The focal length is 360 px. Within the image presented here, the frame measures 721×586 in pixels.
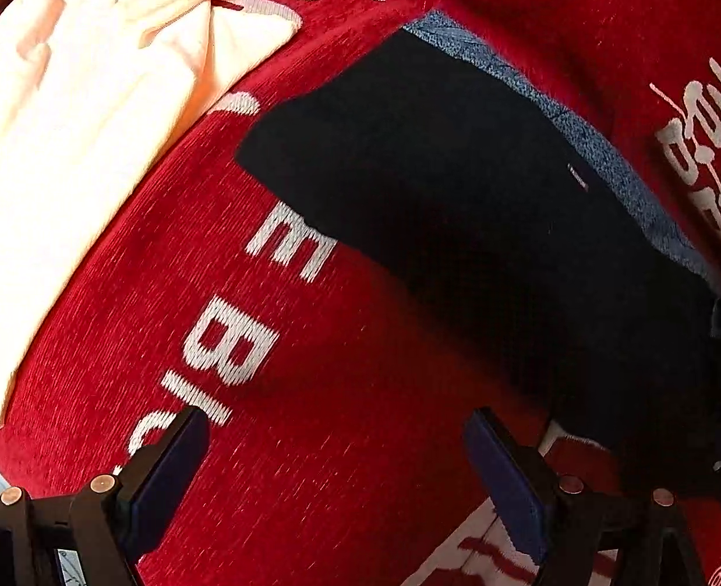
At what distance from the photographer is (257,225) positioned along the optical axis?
6.72 inches

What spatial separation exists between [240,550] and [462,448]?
0.129 m

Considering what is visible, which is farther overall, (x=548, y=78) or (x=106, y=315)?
(x=548, y=78)

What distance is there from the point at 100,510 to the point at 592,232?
26.2 cm

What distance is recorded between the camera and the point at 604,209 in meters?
0.200

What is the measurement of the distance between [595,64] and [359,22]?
19.5cm

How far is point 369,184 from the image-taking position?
0.163 metres

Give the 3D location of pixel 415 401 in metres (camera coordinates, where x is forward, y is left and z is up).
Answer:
(0.170, -0.028, -0.053)

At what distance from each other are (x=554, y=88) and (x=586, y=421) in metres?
0.259

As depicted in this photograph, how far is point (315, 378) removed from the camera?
0.163 m

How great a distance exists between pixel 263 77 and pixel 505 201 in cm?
16.1

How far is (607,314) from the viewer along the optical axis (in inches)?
7.22

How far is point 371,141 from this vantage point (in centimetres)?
16.5

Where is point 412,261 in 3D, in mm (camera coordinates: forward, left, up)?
(173, -25, 15)

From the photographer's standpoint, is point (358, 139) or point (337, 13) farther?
point (337, 13)

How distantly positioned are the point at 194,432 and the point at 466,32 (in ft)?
0.952

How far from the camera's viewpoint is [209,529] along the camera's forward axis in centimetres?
14.2

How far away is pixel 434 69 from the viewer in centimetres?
18.9

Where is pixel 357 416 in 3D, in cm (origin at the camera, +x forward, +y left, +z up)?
(16.4, 0.1, -5.9)

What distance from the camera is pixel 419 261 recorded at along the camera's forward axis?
17.3 cm
